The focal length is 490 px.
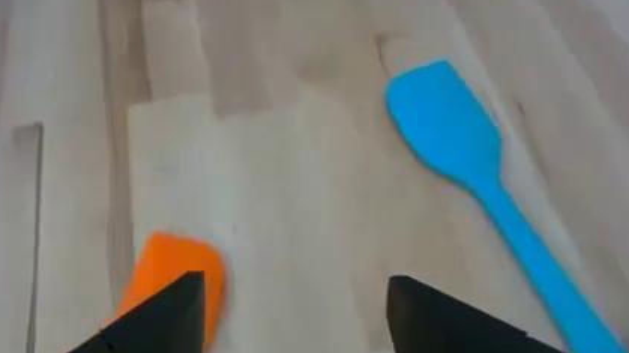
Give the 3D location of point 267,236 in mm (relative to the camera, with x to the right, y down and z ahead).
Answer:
(-21, 26, 207)

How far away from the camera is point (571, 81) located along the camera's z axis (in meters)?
0.251

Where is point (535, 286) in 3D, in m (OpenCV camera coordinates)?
(0.085, 0.043, 0.197)

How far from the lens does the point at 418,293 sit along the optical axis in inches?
3.80

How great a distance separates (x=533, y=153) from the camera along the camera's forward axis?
23.0 cm

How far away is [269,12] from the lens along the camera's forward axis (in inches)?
10.78

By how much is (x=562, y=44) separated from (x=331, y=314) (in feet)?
0.596

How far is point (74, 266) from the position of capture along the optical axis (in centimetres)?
19.8

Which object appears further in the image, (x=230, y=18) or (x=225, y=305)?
(x=230, y=18)

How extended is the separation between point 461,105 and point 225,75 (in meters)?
0.116

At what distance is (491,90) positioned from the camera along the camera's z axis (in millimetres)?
248

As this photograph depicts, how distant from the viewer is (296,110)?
0.241 m

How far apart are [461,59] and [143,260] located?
18.3 cm

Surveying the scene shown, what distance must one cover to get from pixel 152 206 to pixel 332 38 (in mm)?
130

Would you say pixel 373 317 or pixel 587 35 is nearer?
pixel 373 317

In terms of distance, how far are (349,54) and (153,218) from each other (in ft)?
0.425

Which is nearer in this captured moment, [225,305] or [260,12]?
[225,305]

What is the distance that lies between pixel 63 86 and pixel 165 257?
119 mm

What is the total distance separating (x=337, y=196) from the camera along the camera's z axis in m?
0.218

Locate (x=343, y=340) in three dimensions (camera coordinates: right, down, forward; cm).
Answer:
(1.0, 6.3, 18.6)

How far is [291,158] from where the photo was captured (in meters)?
0.227
